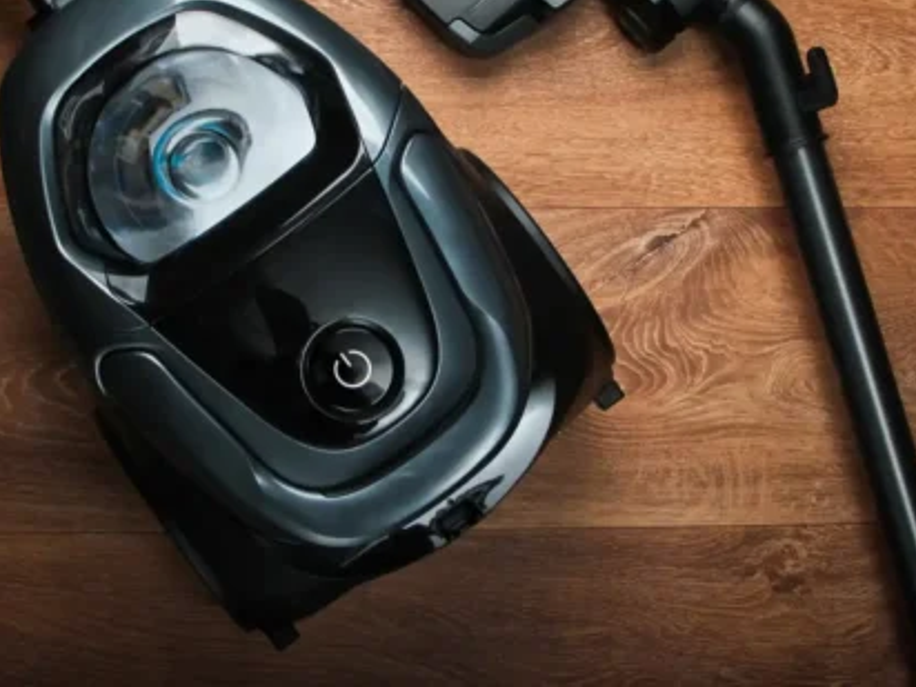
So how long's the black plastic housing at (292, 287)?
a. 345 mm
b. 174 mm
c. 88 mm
a. 345 mm
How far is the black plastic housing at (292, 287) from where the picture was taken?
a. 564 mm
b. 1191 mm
b. 1191 mm
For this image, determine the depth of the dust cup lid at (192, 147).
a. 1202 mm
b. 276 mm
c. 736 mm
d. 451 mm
a. 1202 mm
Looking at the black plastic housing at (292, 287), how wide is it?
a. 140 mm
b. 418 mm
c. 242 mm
c. 242 mm
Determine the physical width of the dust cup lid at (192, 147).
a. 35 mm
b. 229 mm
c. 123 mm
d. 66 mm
c. 123 mm
